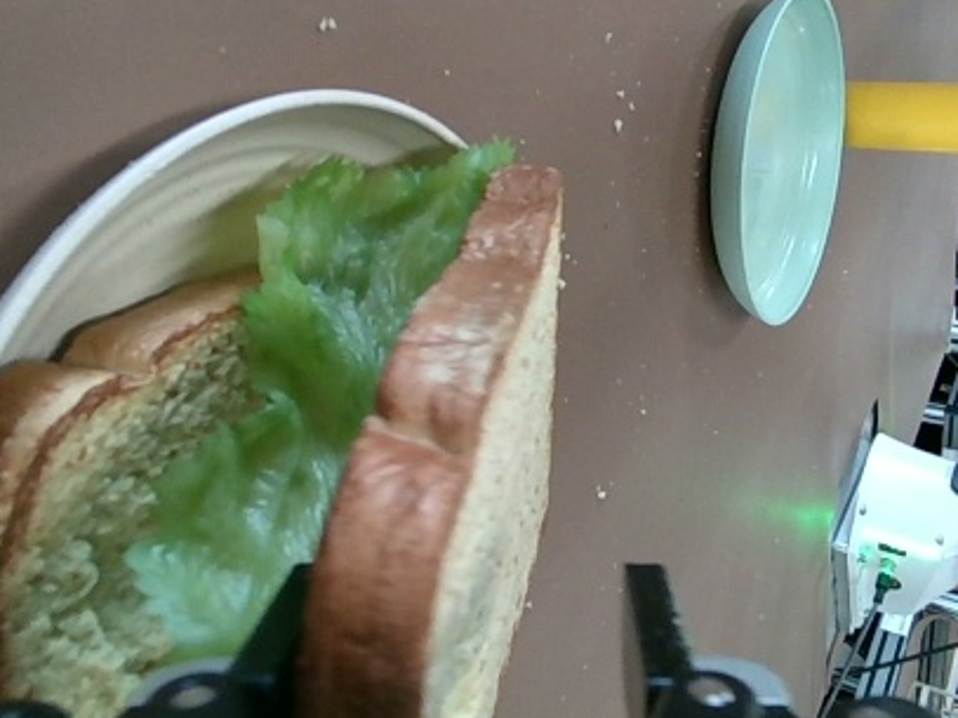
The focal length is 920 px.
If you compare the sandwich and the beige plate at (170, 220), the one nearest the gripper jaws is the sandwich.
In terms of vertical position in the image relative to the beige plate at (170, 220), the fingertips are further down.
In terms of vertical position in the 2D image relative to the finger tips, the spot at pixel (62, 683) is further down.
